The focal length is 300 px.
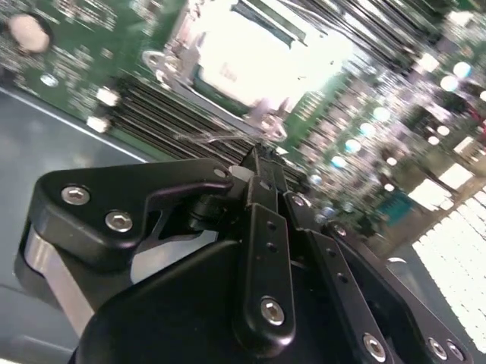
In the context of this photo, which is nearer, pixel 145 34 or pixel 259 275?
pixel 259 275

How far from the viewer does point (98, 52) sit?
0.18 metres

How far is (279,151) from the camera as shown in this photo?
21.4cm

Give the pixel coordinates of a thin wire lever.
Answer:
(208, 137)

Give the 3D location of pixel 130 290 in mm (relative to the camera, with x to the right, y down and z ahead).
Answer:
(-23, 23, 61)

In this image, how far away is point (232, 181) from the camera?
0.11 m

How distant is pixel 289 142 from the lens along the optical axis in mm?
210

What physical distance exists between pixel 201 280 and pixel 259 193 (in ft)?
0.17

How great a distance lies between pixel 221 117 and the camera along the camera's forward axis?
0.659 feet

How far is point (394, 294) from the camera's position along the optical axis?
0.306 ft

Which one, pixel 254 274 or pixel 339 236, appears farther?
pixel 339 236

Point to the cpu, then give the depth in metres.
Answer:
(258, 49), 0.172 metres

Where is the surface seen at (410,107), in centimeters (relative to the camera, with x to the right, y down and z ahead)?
(11.0, -4.8, 19.4)

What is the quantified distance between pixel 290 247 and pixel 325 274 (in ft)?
0.08

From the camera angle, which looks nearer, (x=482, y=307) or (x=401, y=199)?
(x=482, y=307)

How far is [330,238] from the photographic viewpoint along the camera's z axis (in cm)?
10.2

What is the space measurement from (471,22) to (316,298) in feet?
0.61

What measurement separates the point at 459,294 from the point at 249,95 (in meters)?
0.17

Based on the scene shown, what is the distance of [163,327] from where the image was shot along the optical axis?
2.21 inches
